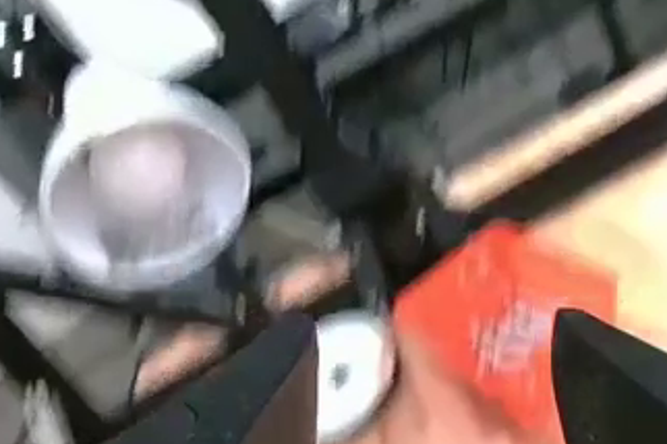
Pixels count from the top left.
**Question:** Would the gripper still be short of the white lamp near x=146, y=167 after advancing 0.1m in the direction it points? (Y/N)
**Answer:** Y

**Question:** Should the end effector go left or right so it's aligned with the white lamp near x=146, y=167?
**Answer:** left

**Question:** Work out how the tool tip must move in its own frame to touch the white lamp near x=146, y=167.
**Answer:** left 0.163m, down 0.063m and forward 0.320m

